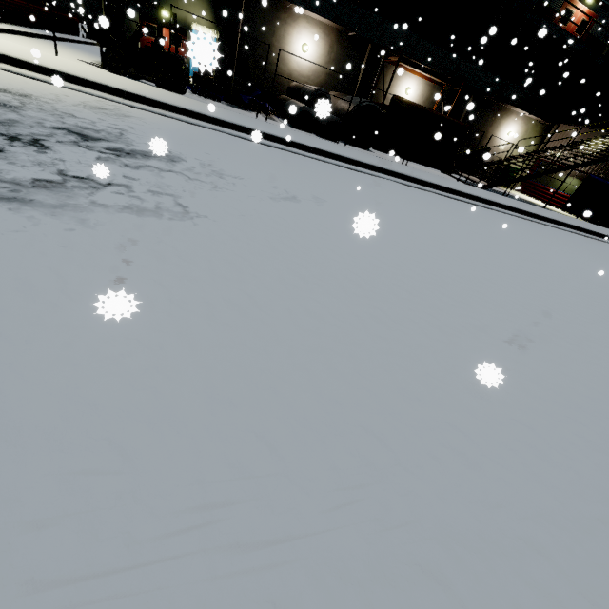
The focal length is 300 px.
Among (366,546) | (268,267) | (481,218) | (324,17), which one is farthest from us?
(324,17)

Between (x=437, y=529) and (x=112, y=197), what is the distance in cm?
387

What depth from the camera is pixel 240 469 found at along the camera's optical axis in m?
1.39

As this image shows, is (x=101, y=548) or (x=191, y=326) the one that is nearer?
(x=101, y=548)

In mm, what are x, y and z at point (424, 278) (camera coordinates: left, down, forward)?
(-1557, -339, 3939)

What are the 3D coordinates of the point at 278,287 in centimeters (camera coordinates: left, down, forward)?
(24, -15, 274)

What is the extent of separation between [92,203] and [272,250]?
1809mm

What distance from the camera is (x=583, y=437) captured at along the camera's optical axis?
7.54 ft

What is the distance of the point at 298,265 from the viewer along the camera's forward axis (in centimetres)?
320

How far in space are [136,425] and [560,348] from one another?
420cm

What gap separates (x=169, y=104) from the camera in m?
7.84

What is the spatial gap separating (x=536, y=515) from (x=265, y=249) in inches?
114

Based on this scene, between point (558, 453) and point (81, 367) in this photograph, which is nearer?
point (81, 367)

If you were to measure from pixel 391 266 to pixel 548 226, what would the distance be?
12.8 metres

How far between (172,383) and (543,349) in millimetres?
3687

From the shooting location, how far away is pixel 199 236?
10.1 ft

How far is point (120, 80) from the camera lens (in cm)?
863

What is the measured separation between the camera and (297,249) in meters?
3.49

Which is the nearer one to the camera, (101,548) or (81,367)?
(101,548)

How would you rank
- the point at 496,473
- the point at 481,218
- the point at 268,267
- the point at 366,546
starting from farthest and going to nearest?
the point at 481,218, the point at 268,267, the point at 496,473, the point at 366,546

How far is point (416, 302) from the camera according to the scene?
3332 mm

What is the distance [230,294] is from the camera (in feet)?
8.00

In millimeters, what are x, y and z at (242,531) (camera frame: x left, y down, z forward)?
(247, 900, 1208)
